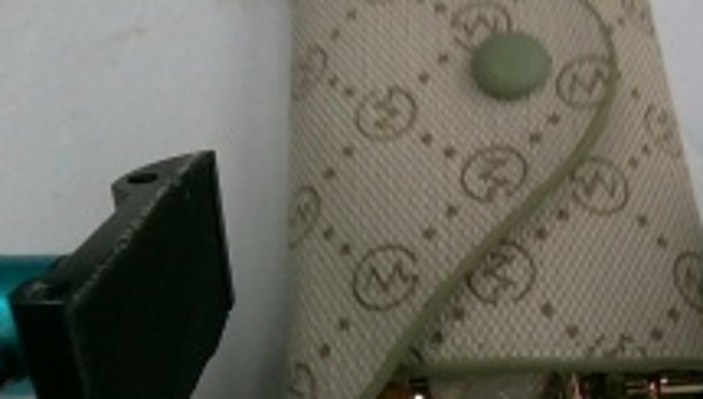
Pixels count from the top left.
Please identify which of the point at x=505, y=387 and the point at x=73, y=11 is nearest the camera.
the point at x=505, y=387
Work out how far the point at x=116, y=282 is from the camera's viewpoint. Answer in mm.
roughly 79 mm
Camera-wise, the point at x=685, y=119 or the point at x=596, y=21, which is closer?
the point at x=596, y=21
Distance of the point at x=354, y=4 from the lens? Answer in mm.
roughly 109 mm
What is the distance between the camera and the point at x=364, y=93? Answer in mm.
roughly 100 mm
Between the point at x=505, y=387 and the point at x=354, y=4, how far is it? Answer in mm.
roughly 60 mm
